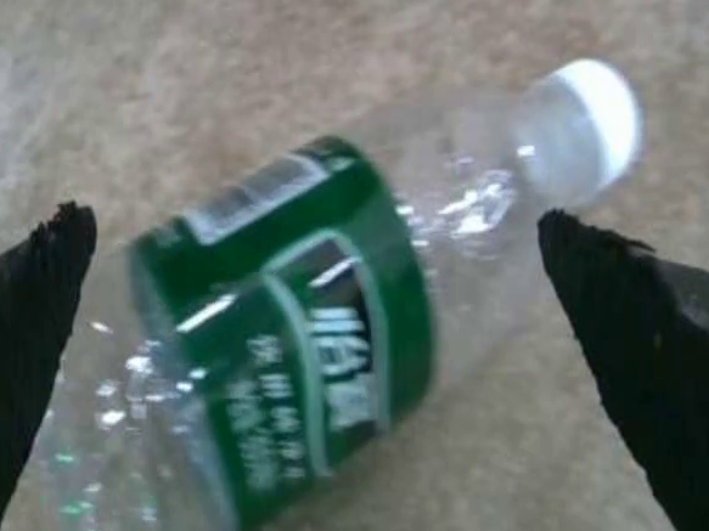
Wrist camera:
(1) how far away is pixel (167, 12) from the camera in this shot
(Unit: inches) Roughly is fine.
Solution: About 9 in.
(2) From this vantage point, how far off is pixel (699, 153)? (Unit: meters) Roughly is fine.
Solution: About 0.23 m.
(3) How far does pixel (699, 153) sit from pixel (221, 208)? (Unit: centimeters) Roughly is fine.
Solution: About 18 cm.
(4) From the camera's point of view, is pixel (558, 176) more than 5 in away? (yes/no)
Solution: Yes.
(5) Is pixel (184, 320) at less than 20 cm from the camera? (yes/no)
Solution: Yes.
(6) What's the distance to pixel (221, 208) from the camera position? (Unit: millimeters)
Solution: About 135 mm.
